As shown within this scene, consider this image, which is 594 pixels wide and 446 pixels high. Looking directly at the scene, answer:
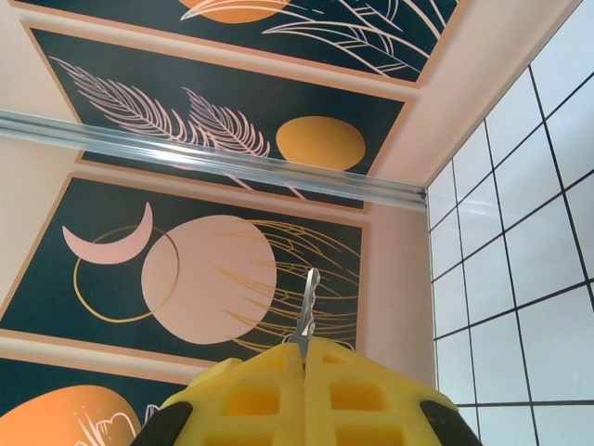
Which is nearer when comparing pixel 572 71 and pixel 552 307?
pixel 552 307

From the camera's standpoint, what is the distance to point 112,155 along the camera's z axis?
2.508 ft

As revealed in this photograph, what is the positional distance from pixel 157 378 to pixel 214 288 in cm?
17.5

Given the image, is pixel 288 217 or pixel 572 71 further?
pixel 288 217

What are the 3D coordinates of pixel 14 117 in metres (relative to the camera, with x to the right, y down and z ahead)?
(-0.579, -0.224, 0.743)

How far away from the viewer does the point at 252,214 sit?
0.753 m

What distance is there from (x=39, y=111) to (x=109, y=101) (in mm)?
175

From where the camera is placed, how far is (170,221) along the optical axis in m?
0.721

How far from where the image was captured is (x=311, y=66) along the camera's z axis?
564mm

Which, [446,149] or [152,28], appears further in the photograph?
[446,149]

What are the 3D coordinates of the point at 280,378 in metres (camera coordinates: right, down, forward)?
(-0.003, 0.030, 0.072)

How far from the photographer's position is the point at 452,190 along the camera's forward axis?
628 millimetres

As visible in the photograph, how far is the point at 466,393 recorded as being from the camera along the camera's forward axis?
48.9cm

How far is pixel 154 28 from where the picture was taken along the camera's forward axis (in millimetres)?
536

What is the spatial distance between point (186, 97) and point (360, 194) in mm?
399

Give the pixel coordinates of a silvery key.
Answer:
[306, 299]

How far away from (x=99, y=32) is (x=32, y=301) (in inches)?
17.87

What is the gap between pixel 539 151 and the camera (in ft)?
1.391
